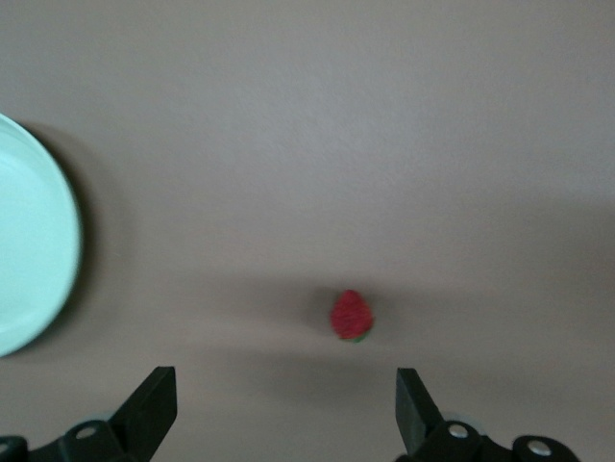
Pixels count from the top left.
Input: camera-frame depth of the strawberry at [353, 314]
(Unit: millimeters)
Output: 266 millimeters from the camera.
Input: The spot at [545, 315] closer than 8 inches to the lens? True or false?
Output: false
